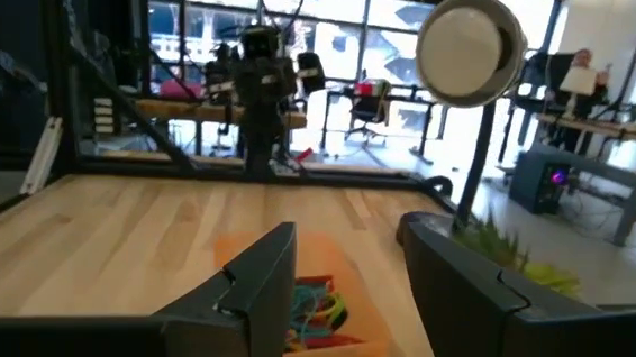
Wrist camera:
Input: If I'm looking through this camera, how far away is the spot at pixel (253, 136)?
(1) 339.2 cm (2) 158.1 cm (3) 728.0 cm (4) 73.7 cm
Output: 4
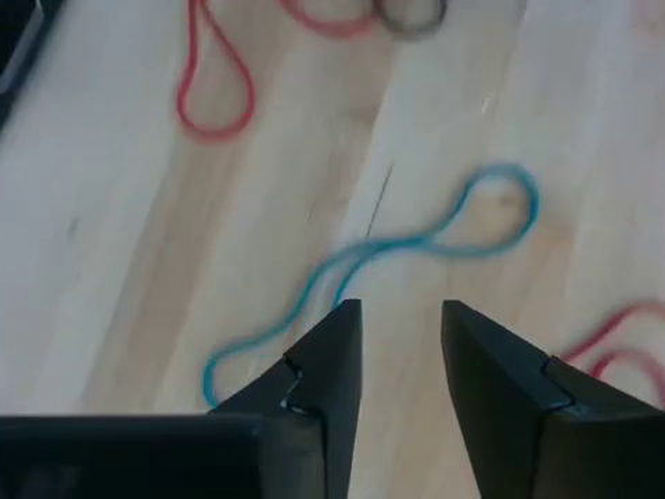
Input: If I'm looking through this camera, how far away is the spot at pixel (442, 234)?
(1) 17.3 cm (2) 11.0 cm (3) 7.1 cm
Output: 1
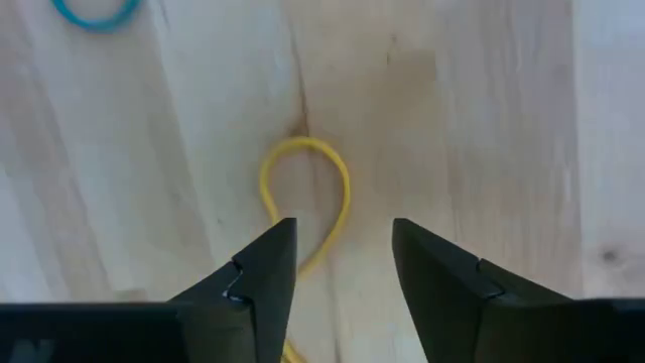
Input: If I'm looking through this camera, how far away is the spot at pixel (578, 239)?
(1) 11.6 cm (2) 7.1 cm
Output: 1
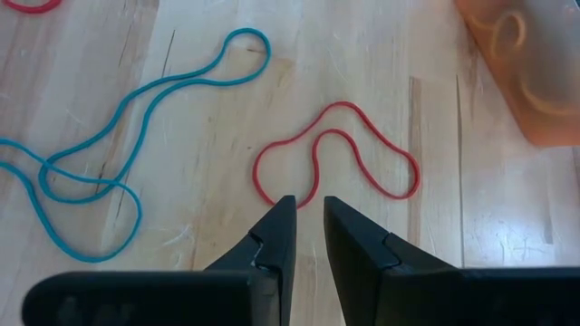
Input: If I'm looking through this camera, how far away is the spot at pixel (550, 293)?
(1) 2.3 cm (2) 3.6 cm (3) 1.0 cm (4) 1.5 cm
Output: 2
